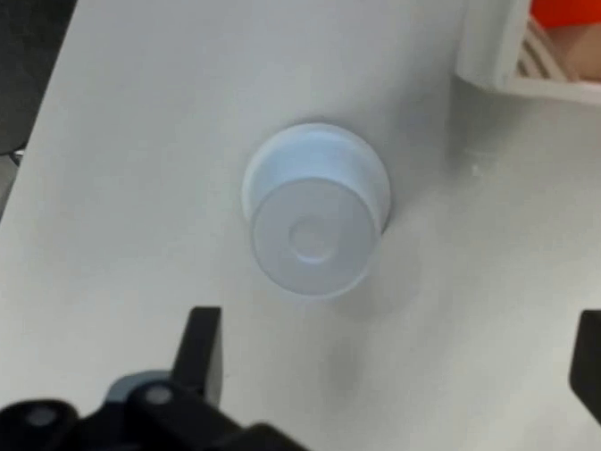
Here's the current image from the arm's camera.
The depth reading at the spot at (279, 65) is 22 centimetres.
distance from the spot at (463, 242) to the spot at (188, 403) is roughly 14 centimetres
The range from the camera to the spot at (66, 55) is 22 centimetres.
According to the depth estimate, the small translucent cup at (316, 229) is 18 centimetres from the camera.
